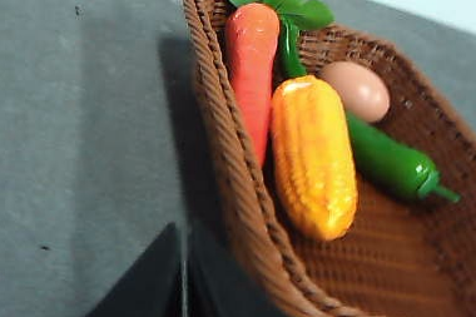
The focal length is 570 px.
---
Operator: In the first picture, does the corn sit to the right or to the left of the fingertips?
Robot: Right.
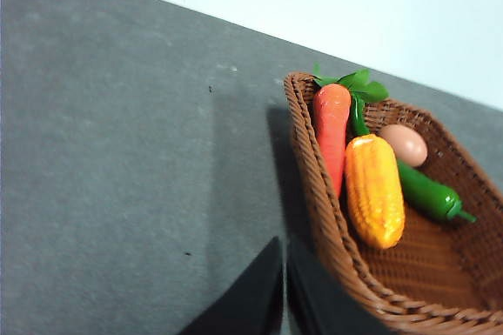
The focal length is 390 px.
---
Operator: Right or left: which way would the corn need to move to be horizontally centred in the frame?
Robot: Left.
